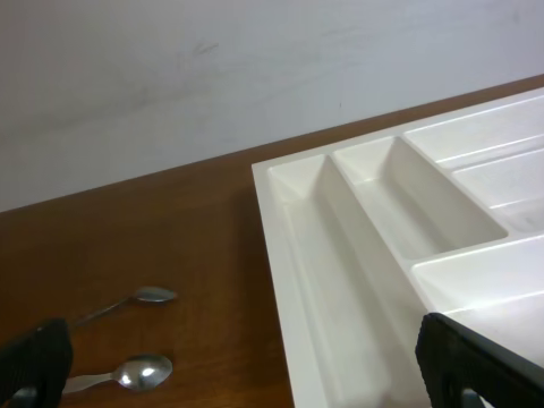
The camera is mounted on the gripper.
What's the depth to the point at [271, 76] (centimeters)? Looks like 55.8cm.
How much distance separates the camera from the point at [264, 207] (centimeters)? 36.0cm.
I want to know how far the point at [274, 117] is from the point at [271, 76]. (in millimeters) Approximately 63mm.
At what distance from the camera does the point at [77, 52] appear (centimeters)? Close to 50.5cm.
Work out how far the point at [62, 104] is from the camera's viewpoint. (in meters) Looks like 0.536m.
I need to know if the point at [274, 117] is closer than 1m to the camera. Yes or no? Yes
